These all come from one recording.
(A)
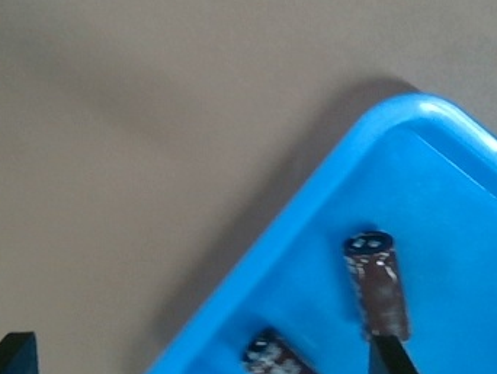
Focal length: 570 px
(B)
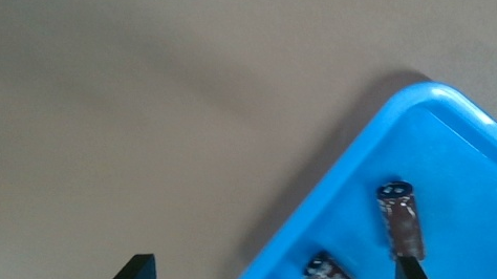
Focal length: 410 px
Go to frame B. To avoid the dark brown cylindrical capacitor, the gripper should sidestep left.
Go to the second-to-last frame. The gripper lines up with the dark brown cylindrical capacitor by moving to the right.
